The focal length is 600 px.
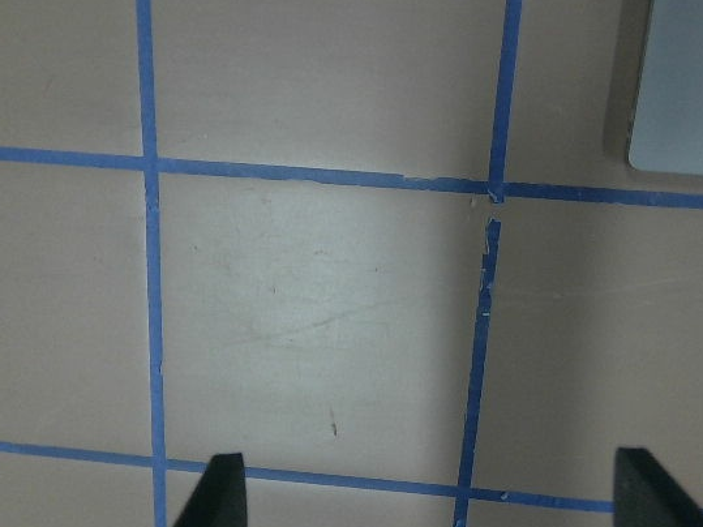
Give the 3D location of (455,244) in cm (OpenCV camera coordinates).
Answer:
(7.3, -1.3, 41.8)

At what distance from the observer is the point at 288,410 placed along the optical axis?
1.535 ft

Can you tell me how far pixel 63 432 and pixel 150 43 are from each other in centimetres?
31.0

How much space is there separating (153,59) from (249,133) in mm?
80

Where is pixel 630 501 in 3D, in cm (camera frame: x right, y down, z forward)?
(6.3, 5.3, 13.4)

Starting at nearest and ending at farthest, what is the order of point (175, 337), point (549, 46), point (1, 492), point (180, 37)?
1. point (549, 46)
2. point (180, 37)
3. point (175, 337)
4. point (1, 492)

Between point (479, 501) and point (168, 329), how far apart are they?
0.27 m

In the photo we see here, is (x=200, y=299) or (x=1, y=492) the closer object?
(x=200, y=299)

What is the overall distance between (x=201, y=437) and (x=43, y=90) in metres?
0.28

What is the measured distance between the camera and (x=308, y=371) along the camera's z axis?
0.46 metres

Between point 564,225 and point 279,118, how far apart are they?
0.676 feet

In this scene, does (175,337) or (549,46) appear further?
(175,337)

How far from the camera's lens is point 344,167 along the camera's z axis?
1.352ft

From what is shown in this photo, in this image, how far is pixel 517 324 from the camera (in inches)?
16.87

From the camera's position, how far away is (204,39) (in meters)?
0.40

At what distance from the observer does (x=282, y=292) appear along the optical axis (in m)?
0.44

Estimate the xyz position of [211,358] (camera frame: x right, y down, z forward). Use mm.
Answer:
(-105, 71, 463)

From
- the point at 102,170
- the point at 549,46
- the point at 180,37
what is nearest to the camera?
the point at 549,46

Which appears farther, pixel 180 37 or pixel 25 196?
pixel 25 196

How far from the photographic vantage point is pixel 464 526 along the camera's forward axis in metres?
0.48

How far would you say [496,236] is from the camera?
0.41m

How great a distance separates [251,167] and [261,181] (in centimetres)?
1.2

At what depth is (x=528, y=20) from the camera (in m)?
0.37
